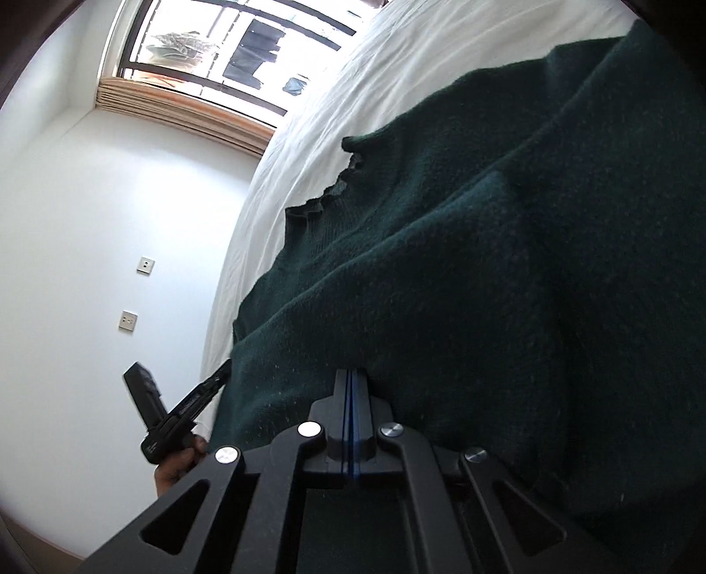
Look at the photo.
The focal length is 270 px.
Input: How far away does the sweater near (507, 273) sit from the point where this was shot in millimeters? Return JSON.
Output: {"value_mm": 78}
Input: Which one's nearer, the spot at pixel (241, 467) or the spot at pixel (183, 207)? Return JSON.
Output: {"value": "spot at pixel (241, 467)"}
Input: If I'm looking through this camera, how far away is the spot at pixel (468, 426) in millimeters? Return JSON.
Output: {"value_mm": 82}
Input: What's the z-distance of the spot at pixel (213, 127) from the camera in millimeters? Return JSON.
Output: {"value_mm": 1764}
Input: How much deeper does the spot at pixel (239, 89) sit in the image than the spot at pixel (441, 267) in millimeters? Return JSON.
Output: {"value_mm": 1661}
